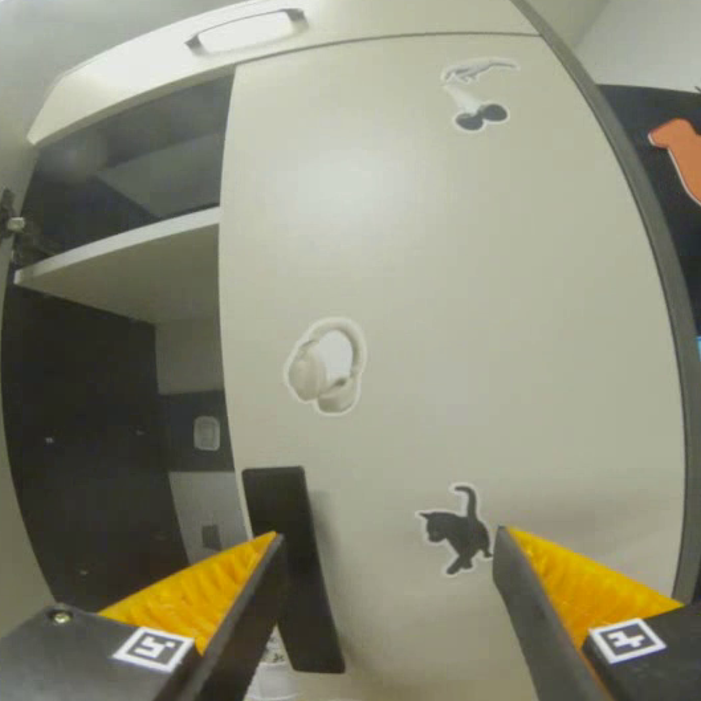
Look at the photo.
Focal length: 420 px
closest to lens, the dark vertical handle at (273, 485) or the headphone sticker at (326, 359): dark vertical handle
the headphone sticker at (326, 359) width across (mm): 38
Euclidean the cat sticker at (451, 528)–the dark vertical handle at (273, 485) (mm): 95
